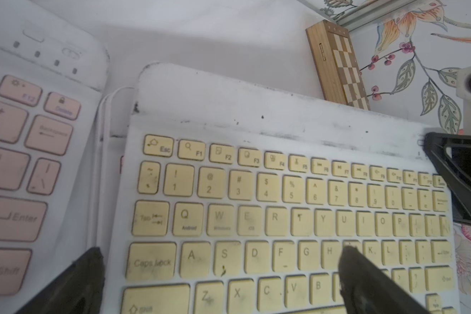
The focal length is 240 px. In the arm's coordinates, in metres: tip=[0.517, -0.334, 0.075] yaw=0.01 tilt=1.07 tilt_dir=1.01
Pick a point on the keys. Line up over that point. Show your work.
Keys: pixel (254, 213)
Going straight down, the gripper lands at: (202, 258)
Gap right in the image ≈ 0.024 m
Gap up in the image ≈ 0.018 m
Image right, in the arm's axes = (cos(yaw), sin(yaw)) = (cos(0.01), sin(0.01)) = (1.000, 0.010)
Image up, in the arm's axes = (-sin(yaw), cos(yaw)) = (-0.010, 1.000)
Move = gap right * image right + gap up * image up = 0.024 * (1.000, 0.010) + 0.018 * (-0.010, 1.000) = (0.024, 0.018) m
Target = tip + move = (0.517, -0.334) + (0.024, 0.018) = (0.541, -0.316) m
Length of the move = sqrt(0.024^2 + 0.018^2) = 0.030 m
Lined up to begin with (within 0.02 m)? 0.030 >= 0.02, so no
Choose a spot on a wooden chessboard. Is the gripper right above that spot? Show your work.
Wooden chessboard: pixel (341, 65)
Going straight down, the gripper lands at: (202, 258)
Gap right in the image ≈ 0.276 m
Gap up in the image ≈ 0.225 m
Image right, in the arm's axes = (cos(yaw), sin(yaw)) = (cos(0.01), sin(0.01)) = (1.000, 0.010)
Image up, in the arm's axes = (-sin(yaw), cos(yaw)) = (-0.010, 1.000)
Move = gap right * image right + gap up * image up = 0.276 * (1.000, 0.010) + 0.225 * (-0.010, 1.000) = (0.274, 0.228) m
Target = tip + move = (0.517, -0.334) + (0.274, 0.228) = (0.791, -0.106) m
Length of the move = sqrt(0.274^2 + 0.228^2) = 0.356 m
Lined up (within 0.02 m)? 0.356 >= 0.02, so no
